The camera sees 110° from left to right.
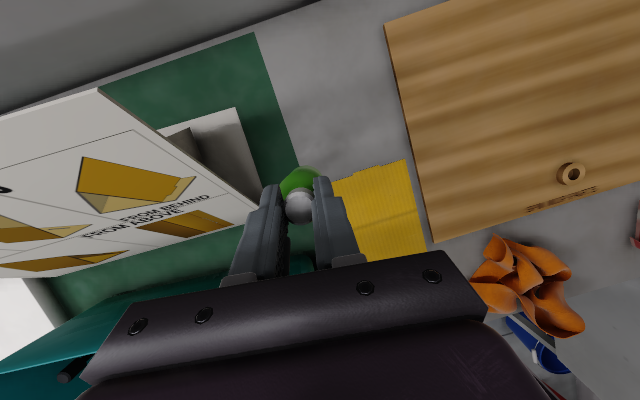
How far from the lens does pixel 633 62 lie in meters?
0.367

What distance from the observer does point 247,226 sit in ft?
0.356

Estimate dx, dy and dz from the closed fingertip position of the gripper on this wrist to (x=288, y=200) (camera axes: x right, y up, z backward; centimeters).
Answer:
(-0.6, -0.1, 1.5)

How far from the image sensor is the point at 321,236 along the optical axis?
9.5cm

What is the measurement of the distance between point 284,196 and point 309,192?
0.073 feet

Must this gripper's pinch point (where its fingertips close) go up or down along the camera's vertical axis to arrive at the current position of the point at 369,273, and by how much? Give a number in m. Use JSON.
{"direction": "down", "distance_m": 0.022}

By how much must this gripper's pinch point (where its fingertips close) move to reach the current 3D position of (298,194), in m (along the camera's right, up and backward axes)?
(0.000, 0.002, 0.015)

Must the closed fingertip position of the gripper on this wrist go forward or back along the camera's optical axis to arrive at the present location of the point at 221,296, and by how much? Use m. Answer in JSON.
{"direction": "back", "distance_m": 0.089}

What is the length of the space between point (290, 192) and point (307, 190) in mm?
11

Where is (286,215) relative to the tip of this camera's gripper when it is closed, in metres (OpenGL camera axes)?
(-0.007, -0.011, 0.013)

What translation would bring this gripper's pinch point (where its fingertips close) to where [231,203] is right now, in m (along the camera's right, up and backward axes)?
(-0.107, -0.006, -0.154)

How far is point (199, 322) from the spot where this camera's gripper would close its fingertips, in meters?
0.102

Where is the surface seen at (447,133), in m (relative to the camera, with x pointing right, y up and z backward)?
(0.216, 0.112, -0.382)

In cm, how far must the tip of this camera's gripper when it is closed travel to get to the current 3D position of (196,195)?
16.8

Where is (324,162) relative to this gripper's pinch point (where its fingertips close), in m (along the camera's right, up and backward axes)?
(0.021, 0.065, -0.242)

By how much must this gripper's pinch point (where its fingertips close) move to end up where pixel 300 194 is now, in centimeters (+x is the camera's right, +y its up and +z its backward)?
(0.2, 0.2, 1.5)

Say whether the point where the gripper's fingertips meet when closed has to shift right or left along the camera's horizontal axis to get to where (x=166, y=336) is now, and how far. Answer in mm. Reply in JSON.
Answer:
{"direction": "left", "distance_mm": 25}

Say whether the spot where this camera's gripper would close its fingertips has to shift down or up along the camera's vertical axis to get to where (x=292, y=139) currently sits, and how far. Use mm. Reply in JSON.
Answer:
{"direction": "up", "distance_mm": 102}

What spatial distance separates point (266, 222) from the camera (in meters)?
0.110

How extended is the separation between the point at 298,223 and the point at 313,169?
0.086 m
